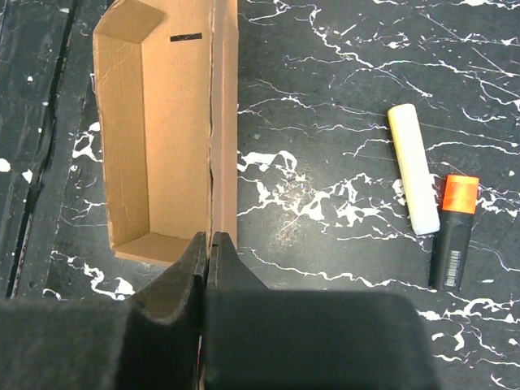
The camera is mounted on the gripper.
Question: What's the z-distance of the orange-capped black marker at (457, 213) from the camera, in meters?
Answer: 0.310 meters

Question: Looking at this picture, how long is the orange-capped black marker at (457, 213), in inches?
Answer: 4.0 inches

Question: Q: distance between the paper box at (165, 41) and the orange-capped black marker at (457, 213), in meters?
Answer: 0.291 meters

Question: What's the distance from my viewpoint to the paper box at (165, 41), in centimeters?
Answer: 28.0 centimeters

